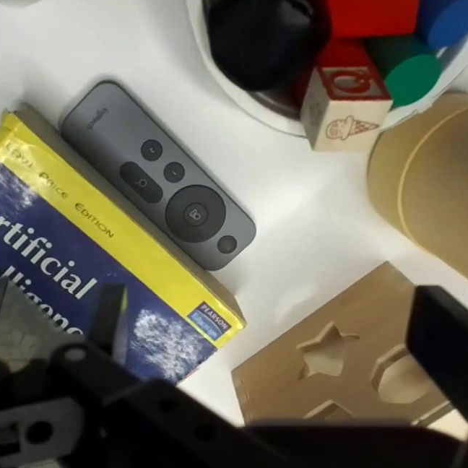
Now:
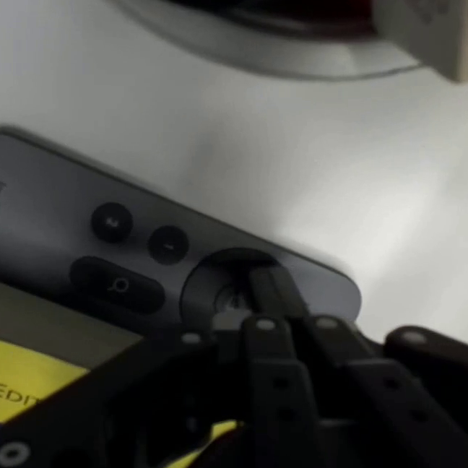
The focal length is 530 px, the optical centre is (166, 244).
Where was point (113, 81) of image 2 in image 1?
[179, 81]
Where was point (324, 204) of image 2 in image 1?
[255, 182]
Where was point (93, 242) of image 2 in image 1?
[138, 156]
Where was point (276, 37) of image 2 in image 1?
[262, 105]
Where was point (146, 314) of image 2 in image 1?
[148, 202]
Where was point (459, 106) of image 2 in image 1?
[335, 159]
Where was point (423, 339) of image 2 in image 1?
on the gripper
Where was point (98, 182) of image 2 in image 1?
[153, 127]
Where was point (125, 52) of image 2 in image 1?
[191, 69]
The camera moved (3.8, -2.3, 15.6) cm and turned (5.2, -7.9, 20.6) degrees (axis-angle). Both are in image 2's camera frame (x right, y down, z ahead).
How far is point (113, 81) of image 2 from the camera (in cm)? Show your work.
Same point in image 1: (179, 81)
Lens distortion: small
With the camera's turn undone = (179, 81) rotated by (-5.2, 7.9, -20.6) degrees = (201, 124)
Shift in x = 201 - 113 = 88 px
Pixels from centre = 201 - 166 = 35 px
Depth = (focal length * move right - pixels from centre * move ahead) / shift = (530 * 3.8 - 35 * 15.6) / 88 = (2014 - 546) / 88 = 1468 / 88 = 16.7 cm
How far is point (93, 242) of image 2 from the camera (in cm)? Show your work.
Same point in image 1: (138, 156)
Lens distortion: small
With the camera's turn undone = (138, 156) rotated by (-5.2, 7.9, -20.6) degrees = (189, 206)
Shift in x = 189 - 93 = 96 px
Pixels from centre = 189 - 166 = 23 px
Depth = (focal length * move right - pixels from centre * move ahead) / shift = (530 * 3.8 - 23 * 15.6) / 96 = (2014 - 358.8) / 96 = 1655.2 / 96 = 17.2 cm
